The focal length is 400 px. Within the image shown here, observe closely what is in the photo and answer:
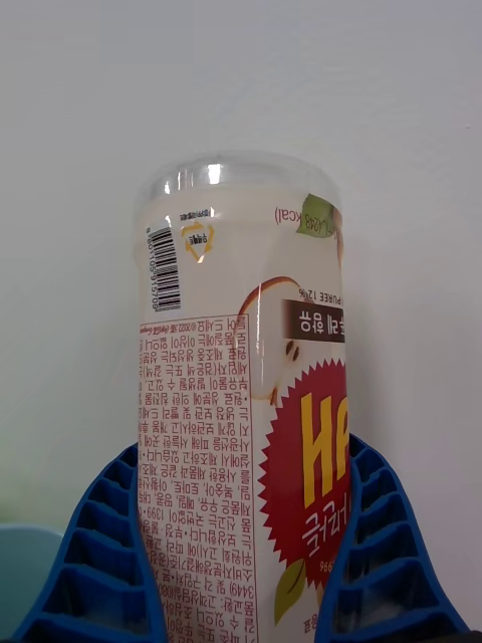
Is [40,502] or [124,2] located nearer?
[124,2]

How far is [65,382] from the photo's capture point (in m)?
0.306

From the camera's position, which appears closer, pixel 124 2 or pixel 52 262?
pixel 124 2

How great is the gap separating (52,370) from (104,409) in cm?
5.3

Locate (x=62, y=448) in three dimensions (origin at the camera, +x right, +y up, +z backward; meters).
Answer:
(-0.147, -0.105, -0.331)

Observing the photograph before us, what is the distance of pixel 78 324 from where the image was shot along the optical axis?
0.283 meters

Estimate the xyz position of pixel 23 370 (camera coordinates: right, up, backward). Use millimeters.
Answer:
(-173, -37, -319)

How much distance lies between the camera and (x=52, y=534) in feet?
0.885

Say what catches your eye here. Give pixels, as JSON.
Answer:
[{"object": "bottle", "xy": [241, 402]}]

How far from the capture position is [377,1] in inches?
7.55

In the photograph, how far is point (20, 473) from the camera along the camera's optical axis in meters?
0.361

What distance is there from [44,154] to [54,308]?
0.344 feet

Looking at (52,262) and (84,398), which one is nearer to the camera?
(52,262)

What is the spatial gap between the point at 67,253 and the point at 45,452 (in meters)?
0.183

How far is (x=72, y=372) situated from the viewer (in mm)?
300

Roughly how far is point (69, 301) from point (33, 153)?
99 mm

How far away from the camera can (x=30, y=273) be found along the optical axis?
0.284 metres

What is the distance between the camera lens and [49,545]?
10.68 inches
